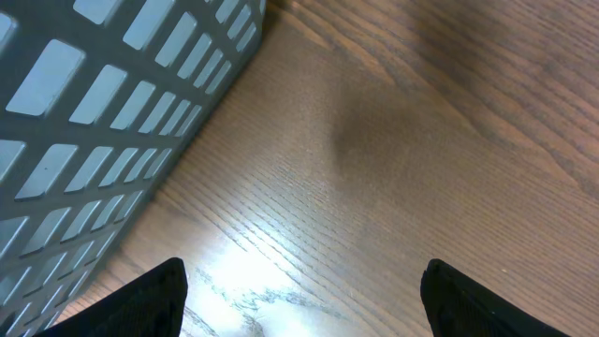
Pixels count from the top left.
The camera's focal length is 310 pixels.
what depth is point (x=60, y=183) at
12.9 centimeters
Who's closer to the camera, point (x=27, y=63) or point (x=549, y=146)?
point (x=27, y=63)
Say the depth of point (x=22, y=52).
8.3 centimeters
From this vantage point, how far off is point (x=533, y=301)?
23.5 centimeters
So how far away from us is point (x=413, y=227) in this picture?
24.6 centimeters
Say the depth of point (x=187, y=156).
26.4 centimeters
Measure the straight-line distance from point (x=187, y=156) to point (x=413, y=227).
19.9 centimeters
